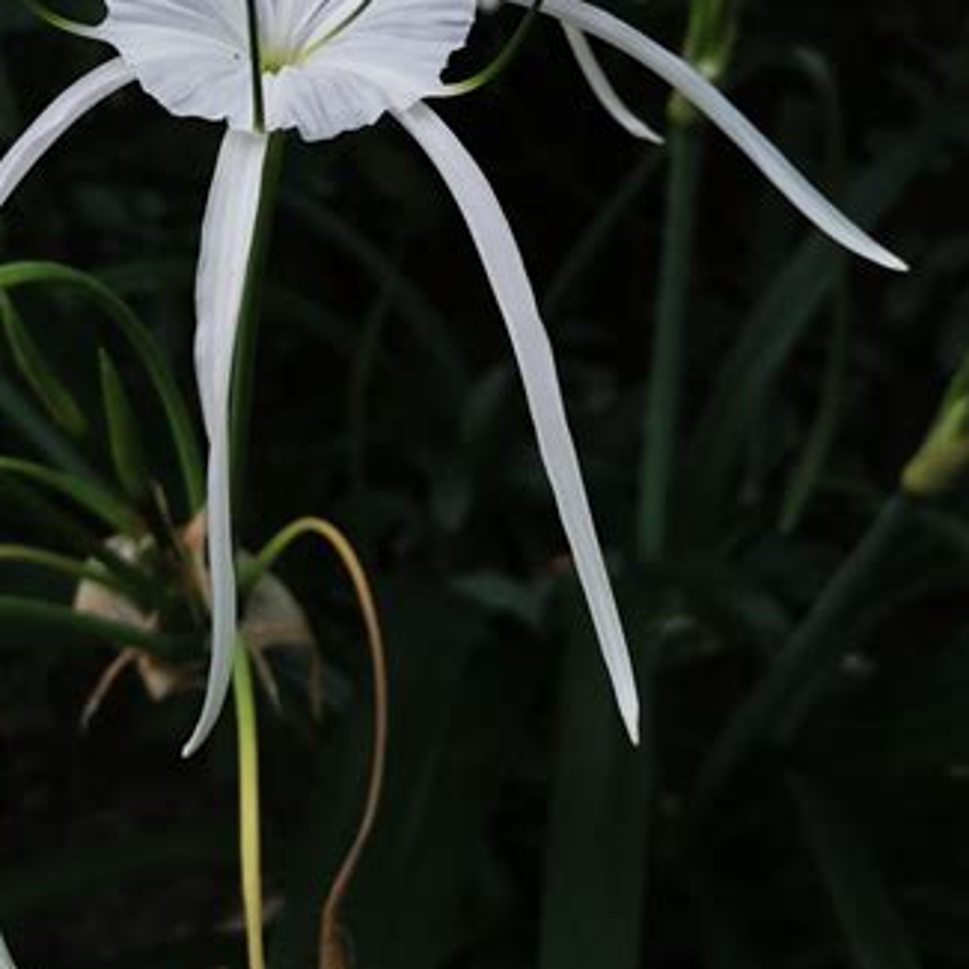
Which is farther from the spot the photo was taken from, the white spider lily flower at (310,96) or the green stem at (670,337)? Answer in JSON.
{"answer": "green stem"}
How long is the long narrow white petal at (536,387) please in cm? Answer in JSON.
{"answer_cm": 9.2}
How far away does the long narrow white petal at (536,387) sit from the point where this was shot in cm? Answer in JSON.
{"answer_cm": 38.8}
